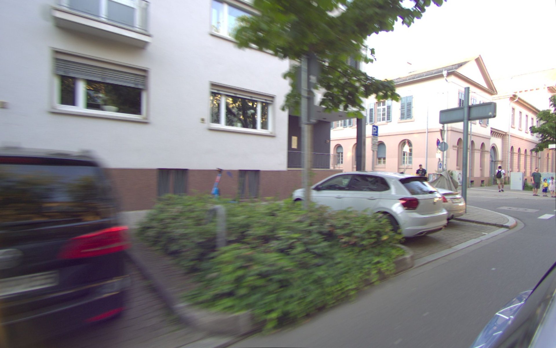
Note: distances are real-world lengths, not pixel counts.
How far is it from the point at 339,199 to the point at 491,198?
12.8 m

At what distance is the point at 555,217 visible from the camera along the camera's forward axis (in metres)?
9.38

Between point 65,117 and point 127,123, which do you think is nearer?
point 65,117

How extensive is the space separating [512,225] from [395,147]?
60.1 ft

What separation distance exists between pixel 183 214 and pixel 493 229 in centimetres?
765

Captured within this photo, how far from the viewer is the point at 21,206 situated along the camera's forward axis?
2128 millimetres

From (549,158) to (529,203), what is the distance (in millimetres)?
39175

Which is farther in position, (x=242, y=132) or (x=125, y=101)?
(x=125, y=101)

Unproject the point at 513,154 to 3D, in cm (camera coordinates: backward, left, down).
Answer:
(-3135, -2607, -168)

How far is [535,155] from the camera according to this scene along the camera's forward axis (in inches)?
1502

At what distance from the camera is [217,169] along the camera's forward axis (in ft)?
30.6

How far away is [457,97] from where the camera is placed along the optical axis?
22.2m

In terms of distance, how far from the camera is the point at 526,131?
35006 millimetres

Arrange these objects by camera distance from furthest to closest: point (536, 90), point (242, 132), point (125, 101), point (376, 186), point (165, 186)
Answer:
point (536, 90) → point (125, 101) → point (242, 132) → point (165, 186) → point (376, 186)

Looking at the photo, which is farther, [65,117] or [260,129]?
[260,129]

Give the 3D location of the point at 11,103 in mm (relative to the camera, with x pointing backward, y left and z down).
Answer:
(-6593, 6031, -1478)

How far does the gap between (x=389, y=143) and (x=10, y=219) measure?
26.8 metres

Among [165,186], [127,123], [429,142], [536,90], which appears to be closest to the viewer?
[127,123]

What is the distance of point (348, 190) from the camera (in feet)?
21.8

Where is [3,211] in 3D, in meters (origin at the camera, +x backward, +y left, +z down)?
(-2.05, 1.93, 0.28)

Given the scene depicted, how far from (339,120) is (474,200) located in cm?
1884

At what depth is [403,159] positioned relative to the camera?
25221 millimetres

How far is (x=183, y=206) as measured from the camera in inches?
228
